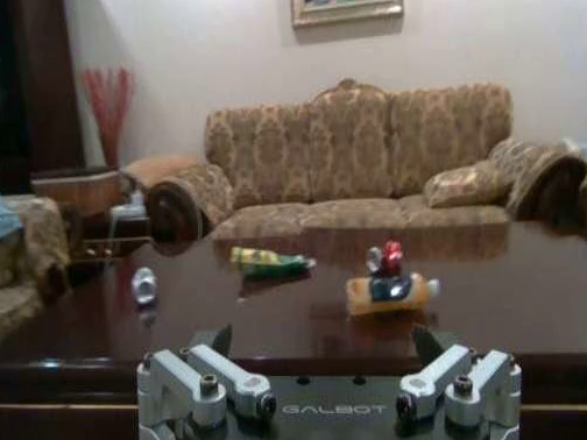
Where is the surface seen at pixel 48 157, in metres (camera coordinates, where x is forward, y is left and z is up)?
(2.800, 1.799, 0.344)

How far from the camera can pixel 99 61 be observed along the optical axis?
301.3cm

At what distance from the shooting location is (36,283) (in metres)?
1.577

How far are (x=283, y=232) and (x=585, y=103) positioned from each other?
7.268ft

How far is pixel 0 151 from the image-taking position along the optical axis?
2.814 metres

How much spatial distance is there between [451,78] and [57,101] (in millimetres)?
2908

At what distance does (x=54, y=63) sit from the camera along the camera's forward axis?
2861 millimetres

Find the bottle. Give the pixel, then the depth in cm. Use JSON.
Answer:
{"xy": [390, 292], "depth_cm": 85.5}

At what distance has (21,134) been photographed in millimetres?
2773

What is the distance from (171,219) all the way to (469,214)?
1.575 meters

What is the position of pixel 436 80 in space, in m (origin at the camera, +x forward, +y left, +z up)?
(2.651, -1.012, 0.742)

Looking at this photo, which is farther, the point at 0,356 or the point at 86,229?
the point at 86,229

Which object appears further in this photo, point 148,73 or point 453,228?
point 148,73

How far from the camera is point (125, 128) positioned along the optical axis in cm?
305.7

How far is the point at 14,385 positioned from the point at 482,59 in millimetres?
2827

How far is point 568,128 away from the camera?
255.8 centimetres

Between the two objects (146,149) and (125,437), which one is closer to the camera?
(125,437)

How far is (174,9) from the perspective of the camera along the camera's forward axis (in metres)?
2.870
